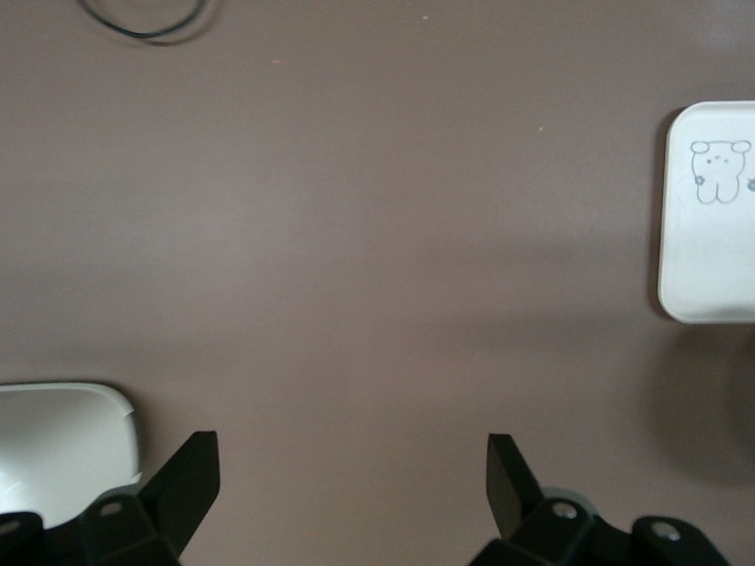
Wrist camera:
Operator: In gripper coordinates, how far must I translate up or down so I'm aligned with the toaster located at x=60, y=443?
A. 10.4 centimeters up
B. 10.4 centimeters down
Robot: B
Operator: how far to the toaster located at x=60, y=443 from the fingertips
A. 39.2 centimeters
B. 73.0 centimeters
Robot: A
